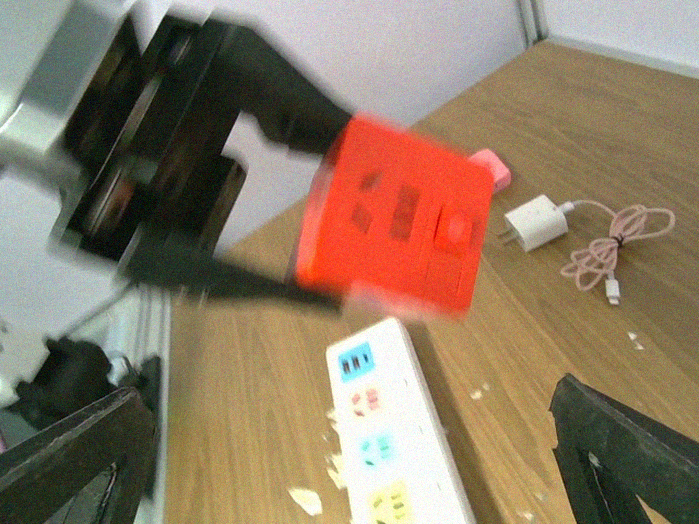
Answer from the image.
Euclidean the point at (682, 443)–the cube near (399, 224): 3.9 inches
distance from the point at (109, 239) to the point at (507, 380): 11.9 inches
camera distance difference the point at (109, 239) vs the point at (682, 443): 3.3 inches
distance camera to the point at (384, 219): 5.8 inches
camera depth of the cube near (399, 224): 5.8 inches
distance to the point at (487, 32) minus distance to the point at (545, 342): 12.8 inches
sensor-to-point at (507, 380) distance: 13.4 inches
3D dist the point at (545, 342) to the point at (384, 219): 10.2 inches
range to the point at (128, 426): 3.3 inches
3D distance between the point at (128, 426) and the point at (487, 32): 29.8 inches
